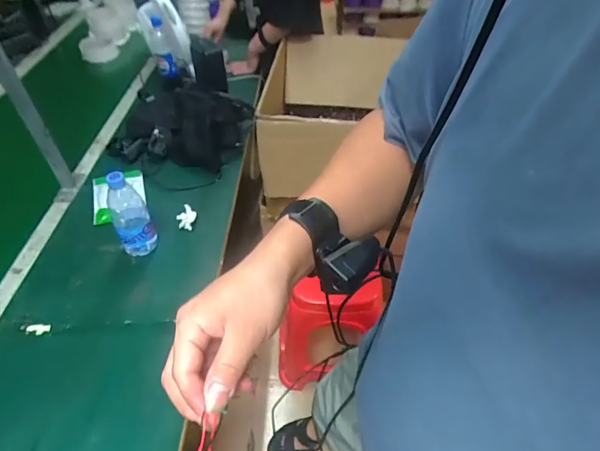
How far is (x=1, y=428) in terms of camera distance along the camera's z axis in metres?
0.677

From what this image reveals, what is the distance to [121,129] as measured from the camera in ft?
3.940

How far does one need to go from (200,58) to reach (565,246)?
1.415 m

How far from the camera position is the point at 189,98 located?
119.8cm

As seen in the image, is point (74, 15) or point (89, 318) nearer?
point (89, 318)

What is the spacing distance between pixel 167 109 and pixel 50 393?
0.820 metres

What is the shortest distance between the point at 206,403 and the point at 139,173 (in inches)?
37.22

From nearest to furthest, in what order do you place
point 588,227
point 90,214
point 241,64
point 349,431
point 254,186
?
point 588,227 → point 349,431 → point 90,214 → point 254,186 → point 241,64

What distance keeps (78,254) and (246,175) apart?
54.6cm

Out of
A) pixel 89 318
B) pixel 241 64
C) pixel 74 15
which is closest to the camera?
pixel 89 318

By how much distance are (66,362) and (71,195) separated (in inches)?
19.27

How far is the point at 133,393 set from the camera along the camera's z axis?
2.343 feet

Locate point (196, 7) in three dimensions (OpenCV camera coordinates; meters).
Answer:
(-0.448, -0.944, 1.815)

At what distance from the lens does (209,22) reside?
1.914 meters

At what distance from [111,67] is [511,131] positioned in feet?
6.049

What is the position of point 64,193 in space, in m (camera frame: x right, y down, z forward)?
(-0.593, -0.080, 1.066)

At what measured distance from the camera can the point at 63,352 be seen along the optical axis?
746mm

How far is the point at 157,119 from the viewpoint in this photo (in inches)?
49.26

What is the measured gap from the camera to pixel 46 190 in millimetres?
1098

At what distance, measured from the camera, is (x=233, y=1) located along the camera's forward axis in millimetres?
1813

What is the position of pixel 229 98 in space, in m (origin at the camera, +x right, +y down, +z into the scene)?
(-0.204, -0.368, 1.207)

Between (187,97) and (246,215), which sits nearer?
(187,97)
